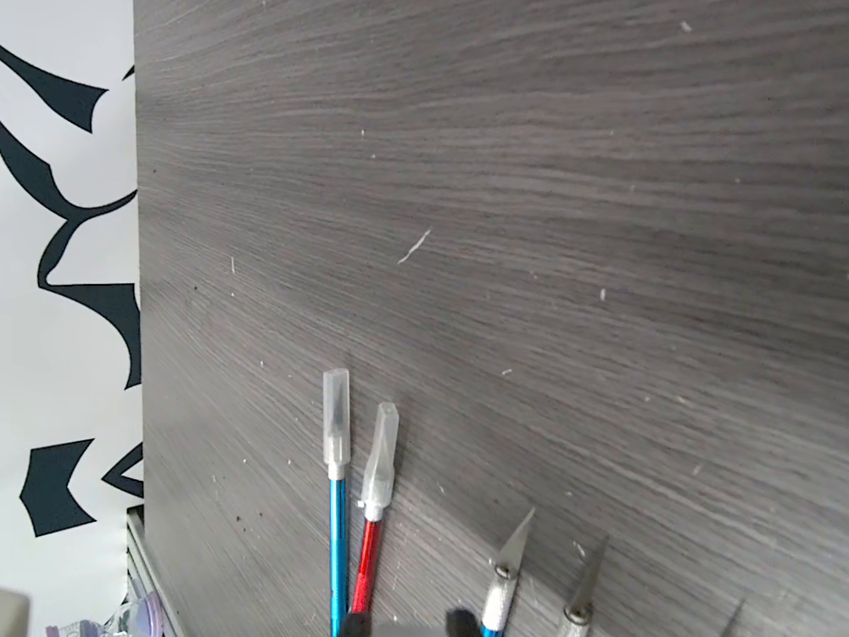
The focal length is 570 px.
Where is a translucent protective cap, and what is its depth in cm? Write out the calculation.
Position in the image: (380, 466)
Edge pixels: (374, 519), (387, 402)
Size in pixels = √((387 - 374)² + (519 - 402)²) = 118 px
True size ≈ 4.9 cm
Depth = focal length · true size / size in pixels = 570 · 4.9 / 118 = 23.7 cm
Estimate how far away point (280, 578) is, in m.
0.335
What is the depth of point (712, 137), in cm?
13.1
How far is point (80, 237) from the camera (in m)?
0.576
